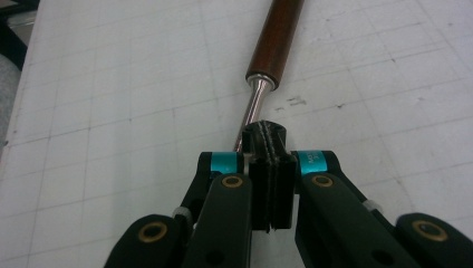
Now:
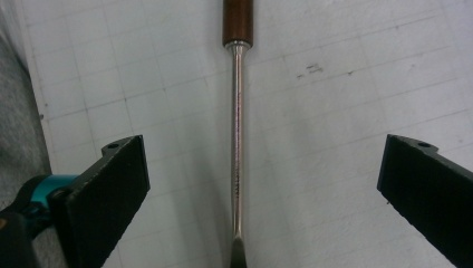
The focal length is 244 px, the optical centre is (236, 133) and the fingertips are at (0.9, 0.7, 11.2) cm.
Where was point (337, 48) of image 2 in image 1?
[323, 81]
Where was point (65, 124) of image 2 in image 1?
[25, 150]
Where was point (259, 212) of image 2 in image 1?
out of view
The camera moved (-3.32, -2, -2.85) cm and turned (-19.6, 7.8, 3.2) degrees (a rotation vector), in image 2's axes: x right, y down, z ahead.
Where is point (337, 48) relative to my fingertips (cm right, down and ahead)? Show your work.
In image 1: (323, 81)
Lens distortion: small
Corrected for the turn = (323, 81) rotated by (19.6, -7.8, -3.2) degrees = (291, -18)
Shift in y = -18 − 48 = -66 px
Pixels from centre = -18 − 133 = -151 px
Depth = (focal length × move down − pixels from centre × move ahead) / shift = (244 × (-2) − (-151) × (-2.85)) / (-66) = (-488 − 430.35) / (-66) = -918.35 / (-66) = 13.9 cm
Right of the camera = (x − centre x) × depth / focal length = (337 − 236) × 13.9 / 244 = 5.8 cm
Down from the camera = (y − centre y) × depth / focal length = (48 − 133) × 13.9 / 244 = -4.8 cm
From the fingertips = (right, down, depth) − fingertips = (5.8, -4.8, 13.9) − (0.9, 0.7, 11.2) = (4.9, -5.5, 2.7) cm
If I closed now, would that point be between the fingertips? no
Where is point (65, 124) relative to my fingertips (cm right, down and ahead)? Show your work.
In image 1: (25, 150)
Lens distortion: small
Corrected for the turn = (25, 150) rotated by (19.6, -7.8, -3.2) degrees = (-50, 76)
Shift in x = -50 − 65 = -115 px
Pixels from centre = -50 − 236 = -286 px
Depth = (focal length × move right − pixels from centre × move ahead) / shift = (244 × (-3.32) − (-286) × (-2.85)) / (-115) = (-810.08 − 815.1) / (-115) = -1625.18 / (-115) = 14.1 cm
Right of the camera = (x − centre x) × depth / focal length = (65 − 236) × 14.1 / 244 = -9.9 cm
Down from the camera = (y − centre y) × depth / focal length = (124 − 133) × 14.1 / 244 = -0.5 cm
From the fingertips = (right, down, depth) − fingertips = (-9.9, -0.5, 14.1) − (0.9, 0.7, 11.2) = (-10.8, -1.2, 2.9) cm
If I closed now, would that point be between the fingertips? no
